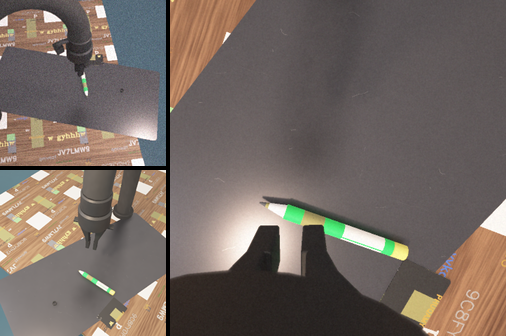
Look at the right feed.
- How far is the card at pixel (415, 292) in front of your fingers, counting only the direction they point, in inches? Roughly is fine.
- 5 inches.
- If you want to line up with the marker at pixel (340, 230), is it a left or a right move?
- Right.
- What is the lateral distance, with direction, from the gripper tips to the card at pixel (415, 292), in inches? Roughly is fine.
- Right by 4 inches.
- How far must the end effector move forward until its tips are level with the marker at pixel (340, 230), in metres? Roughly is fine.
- 0.12 metres.
